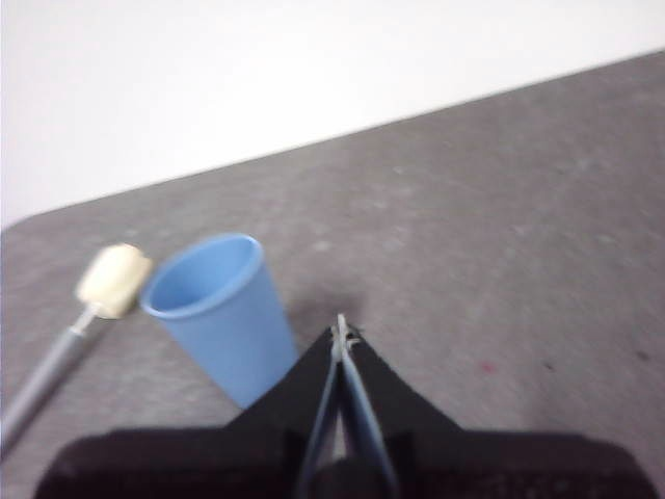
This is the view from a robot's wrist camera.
how far away is the cup near [220, 313] from the camera in this shot
[inches]
11.1
Give me the depth of the spot at pixel [369, 107]. [inches]
28.6
Estimate depth: the spot at pixel [541, 232]. [inches]
15.8
Could you work out the distance between the brush near [78, 325] and the cup near [220, 313] (inches)?
11.0
Find the depth of the brush near [78, 325]. [inches]
18.8
Of the two, the spot at pixel [564, 102] and the spot at pixel [462, 313], which one is farther back?
spot at pixel [564, 102]
